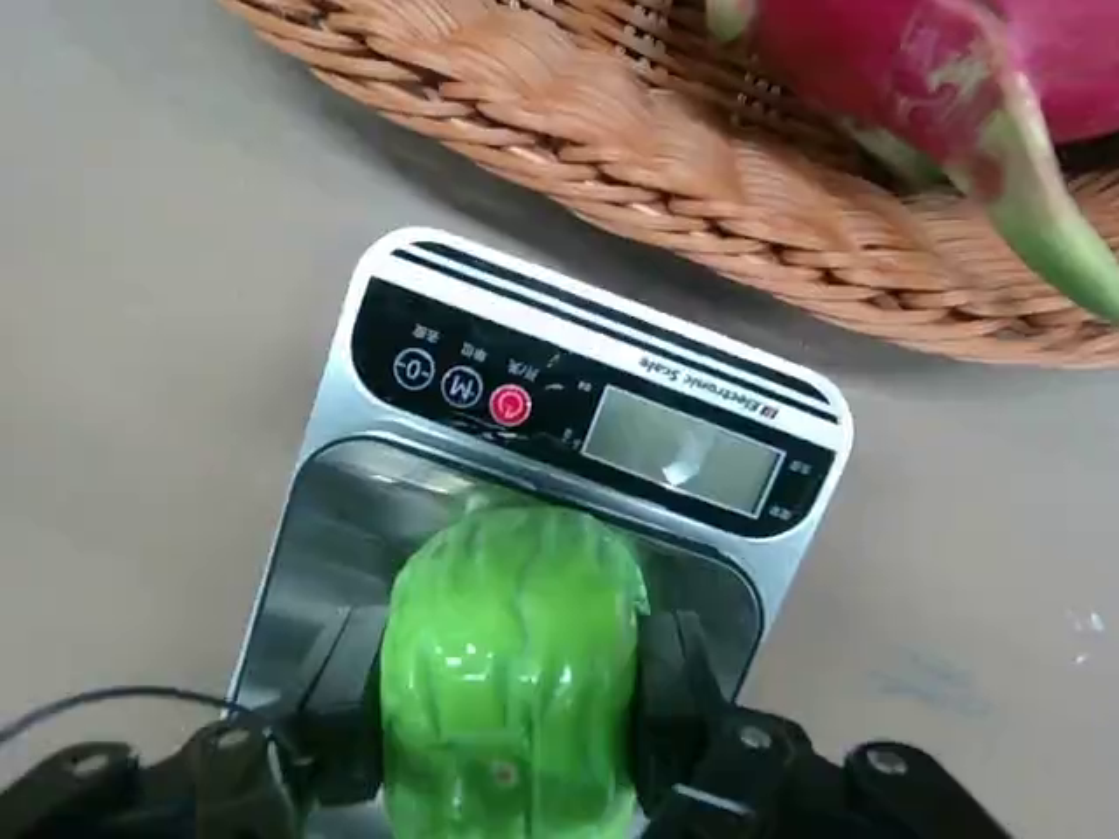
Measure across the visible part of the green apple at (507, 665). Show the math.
Actual size ≈ 4.4 cm
Edge pixels: (380, 665), (637, 665)
Size in the image = 637 − 380 = 257 px
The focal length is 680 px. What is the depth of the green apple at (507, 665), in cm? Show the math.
Depth = focal length × actual size ÷ size in the image = 680 × 4.4 ÷ 257 = 11.6 cm
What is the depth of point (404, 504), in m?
0.192
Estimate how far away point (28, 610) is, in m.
0.226
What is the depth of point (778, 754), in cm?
9.2
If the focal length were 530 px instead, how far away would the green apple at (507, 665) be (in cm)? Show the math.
Depth = focal length × actual size ÷ size in the image = 530 × 4.4 ÷ 257 = 9.1 cm
